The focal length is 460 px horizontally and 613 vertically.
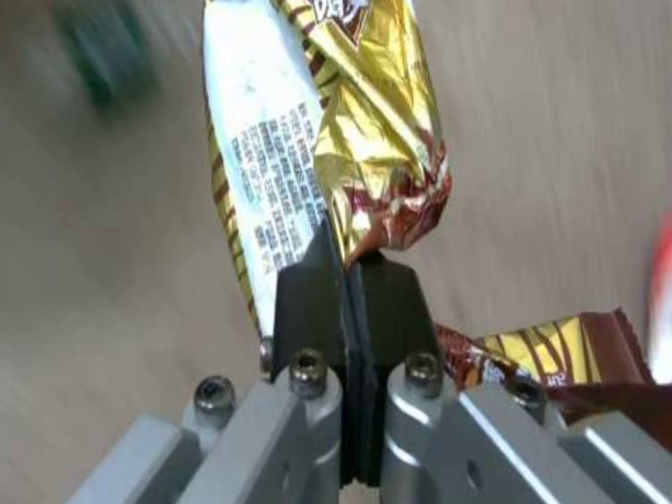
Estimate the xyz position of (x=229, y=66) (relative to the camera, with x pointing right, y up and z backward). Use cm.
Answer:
(-3.3, 4.3, -14.0)

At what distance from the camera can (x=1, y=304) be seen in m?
0.244

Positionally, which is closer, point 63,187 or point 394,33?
point 394,33

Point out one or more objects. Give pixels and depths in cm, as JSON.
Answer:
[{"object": "wrapper", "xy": [322, 87], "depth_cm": 13.5}]

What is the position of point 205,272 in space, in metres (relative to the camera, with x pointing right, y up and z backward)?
(-0.076, -0.009, -0.260)

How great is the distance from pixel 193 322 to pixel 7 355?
3.96 inches

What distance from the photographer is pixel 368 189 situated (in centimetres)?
12.3

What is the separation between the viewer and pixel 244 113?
13.7cm

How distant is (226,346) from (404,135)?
0.515 feet

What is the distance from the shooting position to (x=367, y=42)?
0.431ft

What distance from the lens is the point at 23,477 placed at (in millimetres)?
215

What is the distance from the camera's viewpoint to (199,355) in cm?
24.3

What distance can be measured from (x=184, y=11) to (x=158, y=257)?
0.493ft

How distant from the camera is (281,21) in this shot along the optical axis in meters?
0.141

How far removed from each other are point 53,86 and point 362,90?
10.38 inches

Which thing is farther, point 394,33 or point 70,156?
point 70,156

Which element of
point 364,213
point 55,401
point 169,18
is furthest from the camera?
point 169,18

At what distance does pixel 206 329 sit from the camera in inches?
9.79
